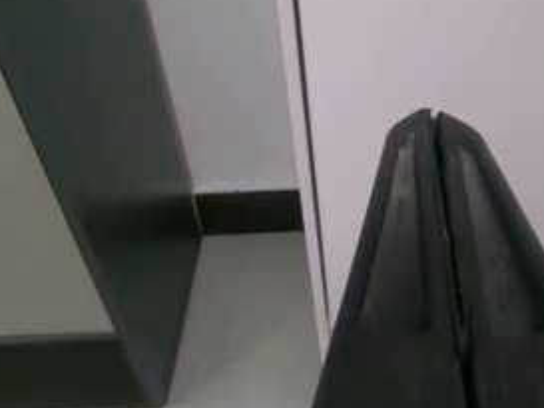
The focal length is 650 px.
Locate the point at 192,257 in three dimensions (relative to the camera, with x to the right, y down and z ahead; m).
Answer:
(-0.095, 0.065, 0.842)

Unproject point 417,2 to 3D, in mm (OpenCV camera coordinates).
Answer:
(85, -119, 377)

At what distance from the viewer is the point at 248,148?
0.813m

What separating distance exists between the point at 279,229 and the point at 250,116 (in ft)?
0.570

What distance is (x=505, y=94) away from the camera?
0.418 metres

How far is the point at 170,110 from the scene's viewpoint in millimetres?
765

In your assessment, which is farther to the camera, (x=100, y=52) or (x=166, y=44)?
(x=166, y=44)

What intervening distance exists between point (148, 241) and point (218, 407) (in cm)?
19.1

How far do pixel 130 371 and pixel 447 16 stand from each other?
45.8 cm

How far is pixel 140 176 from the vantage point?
0.665 meters

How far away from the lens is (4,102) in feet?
1.480

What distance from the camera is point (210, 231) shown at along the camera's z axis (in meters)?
0.896

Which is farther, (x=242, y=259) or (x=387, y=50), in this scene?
(x=242, y=259)

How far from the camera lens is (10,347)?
652 millimetres

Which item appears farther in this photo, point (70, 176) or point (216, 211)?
point (216, 211)

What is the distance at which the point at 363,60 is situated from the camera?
407 mm

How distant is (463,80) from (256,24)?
33.7cm

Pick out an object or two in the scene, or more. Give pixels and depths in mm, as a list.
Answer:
- floor [244, 333]: 786 mm
